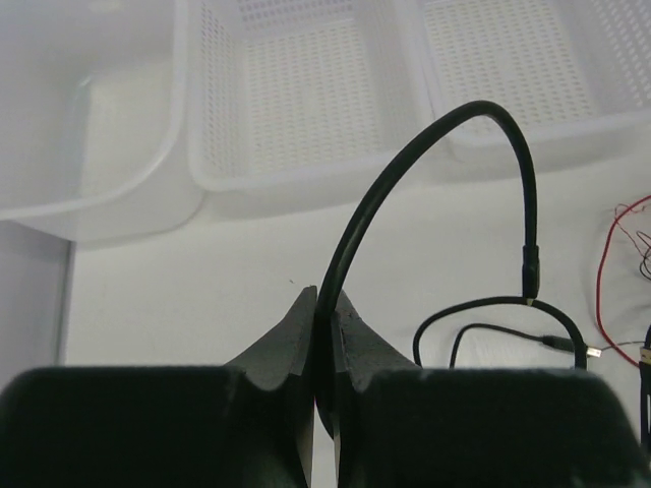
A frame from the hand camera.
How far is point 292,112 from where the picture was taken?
0.565 m
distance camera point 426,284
0.465 m
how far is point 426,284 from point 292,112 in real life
0.304 m
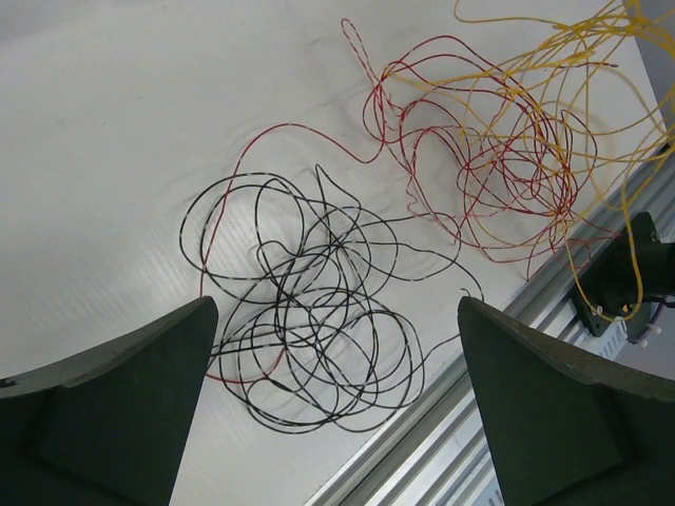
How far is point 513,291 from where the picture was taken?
0.432 m
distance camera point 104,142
0.267 m
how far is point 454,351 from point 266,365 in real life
0.187 m
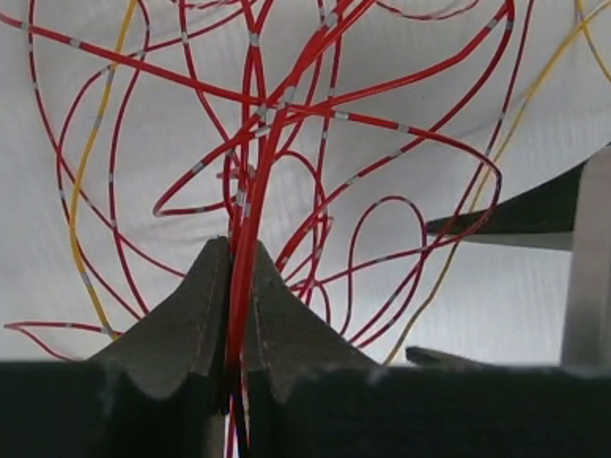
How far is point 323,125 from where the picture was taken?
0.251 m
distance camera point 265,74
0.237 m
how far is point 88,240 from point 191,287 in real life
0.158 m
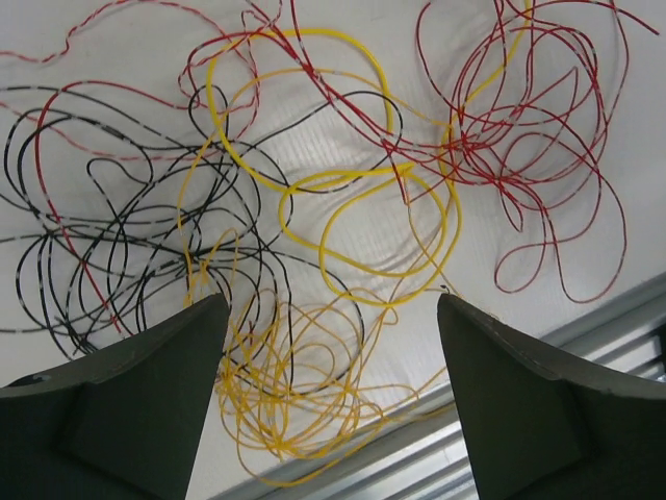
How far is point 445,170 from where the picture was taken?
0.281 m
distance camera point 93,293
0.261 m
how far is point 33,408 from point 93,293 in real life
0.229 m
